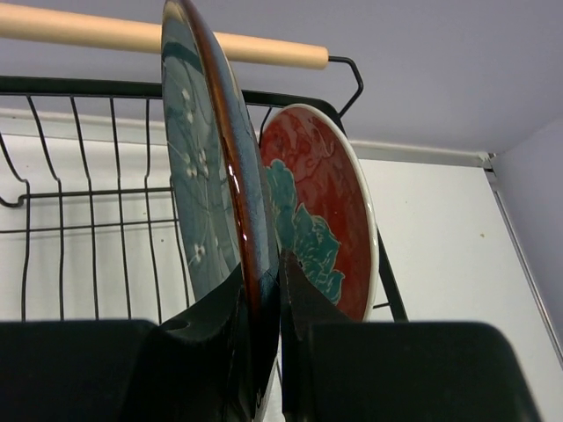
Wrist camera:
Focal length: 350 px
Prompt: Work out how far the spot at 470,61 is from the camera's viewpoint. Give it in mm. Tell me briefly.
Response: Relative to the camera, the spot at 470,61 sits at a depth of 407 millimetres.

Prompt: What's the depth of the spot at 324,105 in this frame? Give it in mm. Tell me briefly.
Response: From where the picture was taken, the spot at 324,105 is about 316 millimetres away.

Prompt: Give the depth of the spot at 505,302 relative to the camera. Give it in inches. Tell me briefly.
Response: The distance between the lens and the spot at 505,302 is 20.1 inches.

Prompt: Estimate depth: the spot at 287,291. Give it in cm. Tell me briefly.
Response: The z-distance from the camera to the spot at 287,291 is 9.7 centimetres.

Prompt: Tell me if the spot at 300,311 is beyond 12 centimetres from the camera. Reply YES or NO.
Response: NO

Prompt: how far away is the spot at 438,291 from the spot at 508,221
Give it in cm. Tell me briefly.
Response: The distance from the spot at 508,221 to the spot at 438,291 is 24.5 centimetres.

